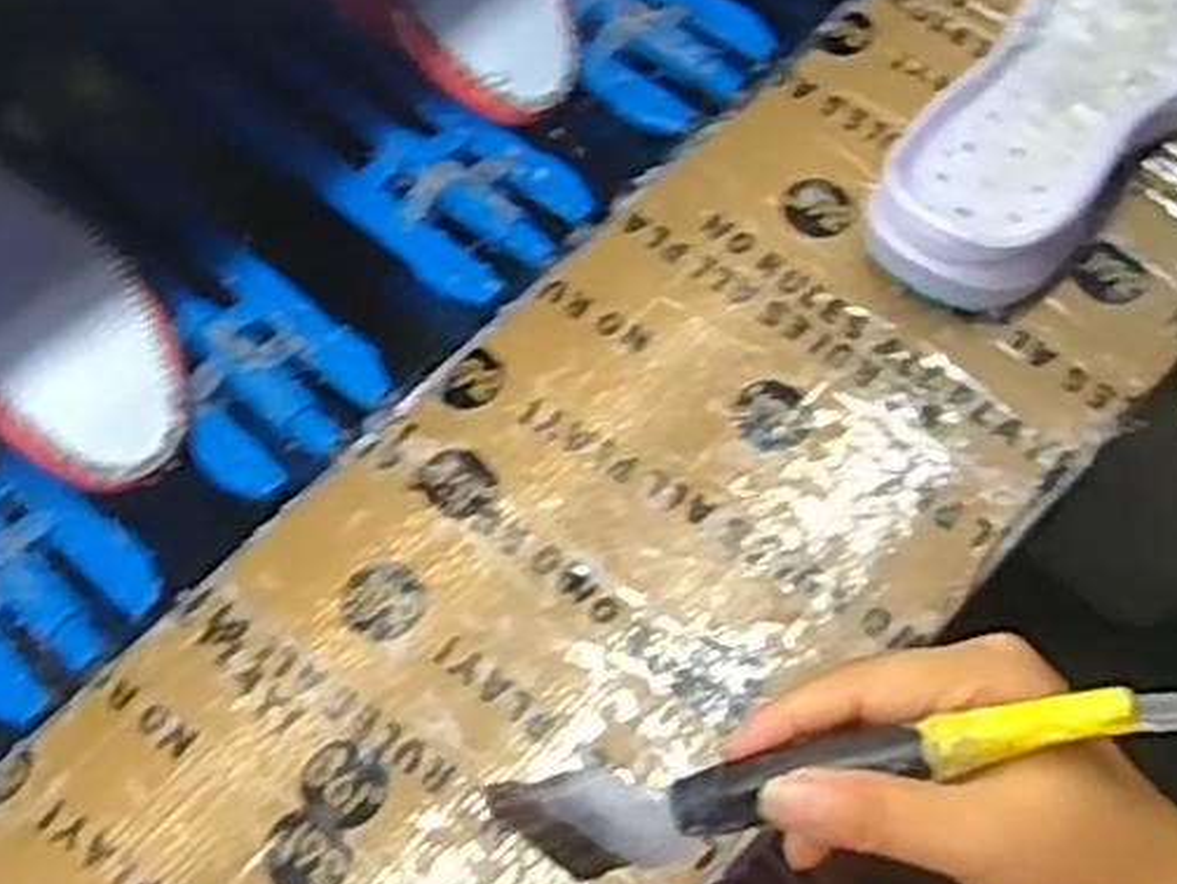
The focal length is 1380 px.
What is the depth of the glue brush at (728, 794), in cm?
36.4
